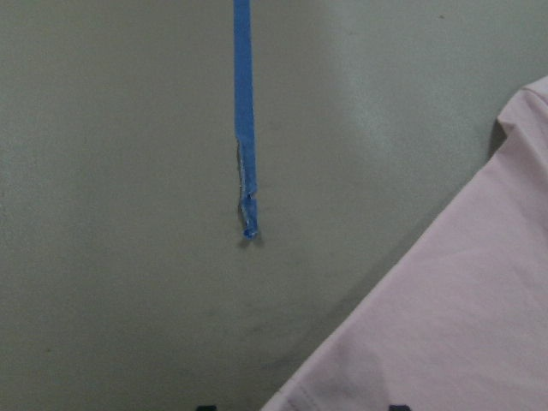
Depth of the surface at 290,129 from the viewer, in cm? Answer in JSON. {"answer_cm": 20.6}
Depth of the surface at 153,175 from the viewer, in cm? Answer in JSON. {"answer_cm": 19.4}
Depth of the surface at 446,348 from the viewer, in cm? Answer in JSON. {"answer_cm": 16.3}
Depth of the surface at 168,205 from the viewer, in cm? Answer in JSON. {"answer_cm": 18.7}
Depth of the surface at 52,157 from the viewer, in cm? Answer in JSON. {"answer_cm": 19.7}
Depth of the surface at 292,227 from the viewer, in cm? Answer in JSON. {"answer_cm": 18.4}
